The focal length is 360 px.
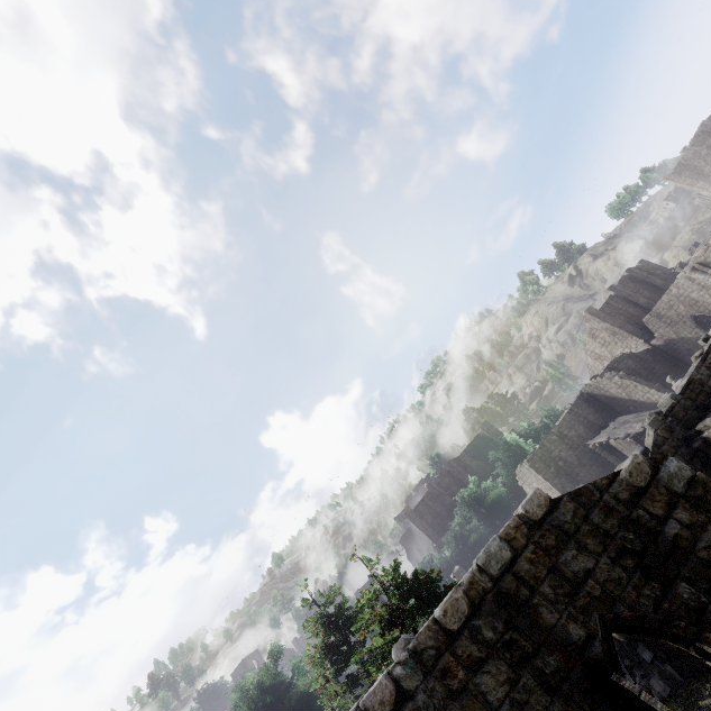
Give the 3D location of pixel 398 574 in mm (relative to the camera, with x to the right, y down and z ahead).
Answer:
(1521, 7672, 12541)

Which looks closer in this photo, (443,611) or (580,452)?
(443,611)

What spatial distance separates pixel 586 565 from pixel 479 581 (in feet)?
6.11

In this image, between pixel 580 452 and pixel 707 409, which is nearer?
pixel 707 409

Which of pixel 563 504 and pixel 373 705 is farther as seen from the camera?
pixel 563 504

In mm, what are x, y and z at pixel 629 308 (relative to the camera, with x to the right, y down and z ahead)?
(31428, -5356, 40889)

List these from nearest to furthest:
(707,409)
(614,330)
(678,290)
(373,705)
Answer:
(373,705) < (707,409) < (678,290) < (614,330)

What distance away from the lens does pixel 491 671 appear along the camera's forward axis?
5.62 metres

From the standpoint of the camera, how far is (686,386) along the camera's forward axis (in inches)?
547

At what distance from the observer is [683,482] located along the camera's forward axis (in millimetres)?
6600

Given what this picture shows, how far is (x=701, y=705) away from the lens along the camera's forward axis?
11.2 m

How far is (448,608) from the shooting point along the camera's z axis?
19.9 ft

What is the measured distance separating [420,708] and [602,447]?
34202 millimetres

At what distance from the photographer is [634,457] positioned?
6.94m

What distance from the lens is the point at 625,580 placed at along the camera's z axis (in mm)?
5986

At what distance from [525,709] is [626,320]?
45.3 meters

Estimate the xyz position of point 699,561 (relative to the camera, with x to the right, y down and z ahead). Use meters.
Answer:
(5.78, 3.45, 5.98)

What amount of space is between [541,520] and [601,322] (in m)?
41.8

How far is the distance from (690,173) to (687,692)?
9363cm

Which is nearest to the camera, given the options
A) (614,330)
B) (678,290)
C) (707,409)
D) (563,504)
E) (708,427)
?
(563,504)

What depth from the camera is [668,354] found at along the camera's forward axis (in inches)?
1433

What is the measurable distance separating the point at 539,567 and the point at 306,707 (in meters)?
35.5

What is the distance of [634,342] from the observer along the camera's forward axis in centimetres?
3858
